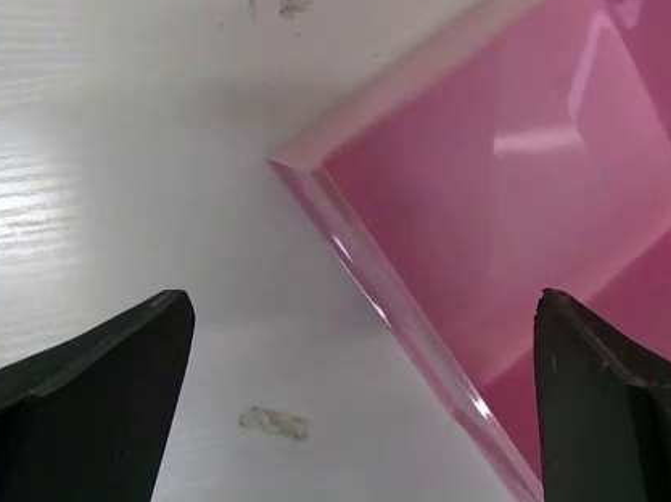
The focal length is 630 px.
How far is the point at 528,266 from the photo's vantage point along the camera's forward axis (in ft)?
0.930

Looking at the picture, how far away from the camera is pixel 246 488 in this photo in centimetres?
26.8

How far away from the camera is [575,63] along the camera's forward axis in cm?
27.4

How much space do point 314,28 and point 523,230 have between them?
0.415 feet

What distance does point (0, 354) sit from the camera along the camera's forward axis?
0.231 meters

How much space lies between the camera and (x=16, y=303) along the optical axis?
22.9 centimetres

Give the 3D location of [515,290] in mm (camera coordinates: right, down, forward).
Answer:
(82, 18, 283)

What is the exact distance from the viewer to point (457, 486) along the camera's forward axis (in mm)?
299

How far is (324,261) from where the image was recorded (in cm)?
25.7

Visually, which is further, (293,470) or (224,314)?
(293,470)

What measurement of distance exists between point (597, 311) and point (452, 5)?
0.152 m

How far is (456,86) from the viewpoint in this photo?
0.259m

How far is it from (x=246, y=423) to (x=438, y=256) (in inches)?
4.17

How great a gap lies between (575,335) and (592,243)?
0.654 ft

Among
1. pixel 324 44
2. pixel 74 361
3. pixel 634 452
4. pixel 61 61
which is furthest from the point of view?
pixel 324 44

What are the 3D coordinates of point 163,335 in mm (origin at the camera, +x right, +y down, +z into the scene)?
(-34, 17, 126)

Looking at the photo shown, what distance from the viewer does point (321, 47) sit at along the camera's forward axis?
242 mm

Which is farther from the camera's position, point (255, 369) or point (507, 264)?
point (507, 264)

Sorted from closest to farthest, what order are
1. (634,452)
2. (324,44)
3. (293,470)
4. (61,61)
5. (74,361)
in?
(634,452) → (74,361) → (61,61) → (324,44) → (293,470)

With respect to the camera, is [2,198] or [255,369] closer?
[2,198]

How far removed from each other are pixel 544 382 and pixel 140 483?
80 millimetres

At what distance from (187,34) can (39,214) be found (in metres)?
0.082

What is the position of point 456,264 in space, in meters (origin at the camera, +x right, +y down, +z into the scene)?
(0.053, 0.006, 0.273)
